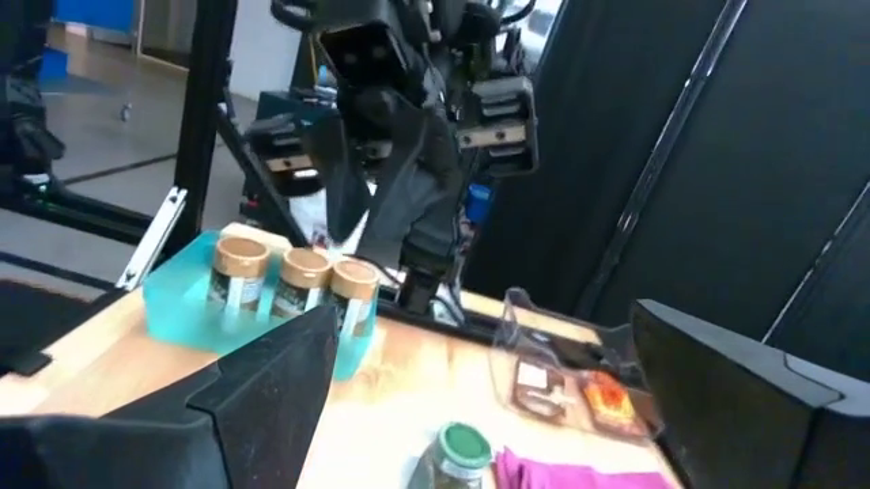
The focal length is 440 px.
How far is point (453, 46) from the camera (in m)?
0.289
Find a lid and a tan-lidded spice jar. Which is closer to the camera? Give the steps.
Lid: at (466, 447), depth ~ 32.8 cm
Tan-lidded spice jar: at (306, 265), depth ~ 51.0 cm
Depths: 32.8 < 51.0
Answer: lid
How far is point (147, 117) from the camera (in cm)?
419.7
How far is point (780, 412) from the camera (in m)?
0.063
